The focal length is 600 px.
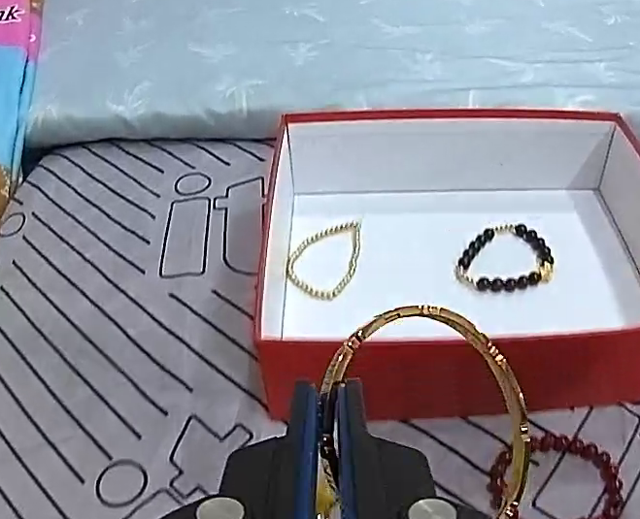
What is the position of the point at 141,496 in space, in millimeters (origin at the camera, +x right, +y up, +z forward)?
(-83, -111, 255)

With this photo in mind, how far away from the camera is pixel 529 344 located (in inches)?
9.23

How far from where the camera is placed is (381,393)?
0.262 m

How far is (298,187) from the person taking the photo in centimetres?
40.4

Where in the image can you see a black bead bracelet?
(505, 254)

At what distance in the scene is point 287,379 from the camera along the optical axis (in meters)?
0.256

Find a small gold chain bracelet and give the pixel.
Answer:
(320, 261)

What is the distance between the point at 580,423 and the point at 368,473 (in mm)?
225

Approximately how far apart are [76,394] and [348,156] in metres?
0.223

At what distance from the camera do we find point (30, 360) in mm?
310

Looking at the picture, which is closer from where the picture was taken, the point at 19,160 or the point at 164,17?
the point at 19,160

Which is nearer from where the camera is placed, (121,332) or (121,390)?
(121,390)

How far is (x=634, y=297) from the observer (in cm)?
32.4

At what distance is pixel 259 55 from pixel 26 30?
246mm

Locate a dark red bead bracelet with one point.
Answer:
(579, 489)

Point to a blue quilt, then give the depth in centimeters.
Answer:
(470, 20), 53.5 centimeters

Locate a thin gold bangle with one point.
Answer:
[505, 376]

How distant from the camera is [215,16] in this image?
0.555 metres

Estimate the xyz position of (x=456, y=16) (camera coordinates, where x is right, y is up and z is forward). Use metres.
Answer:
(0.135, 0.239, 0.544)

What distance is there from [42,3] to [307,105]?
0.439m

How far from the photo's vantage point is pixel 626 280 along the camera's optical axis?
33.4cm

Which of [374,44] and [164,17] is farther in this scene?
[164,17]
